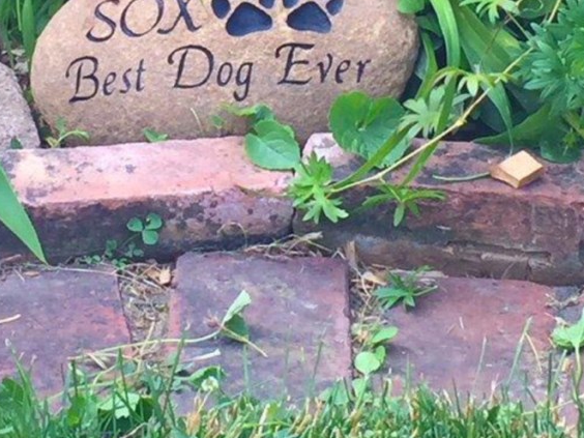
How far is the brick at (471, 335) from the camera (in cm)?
204.5
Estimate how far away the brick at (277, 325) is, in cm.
205.3
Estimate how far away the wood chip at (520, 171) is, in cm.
217.8
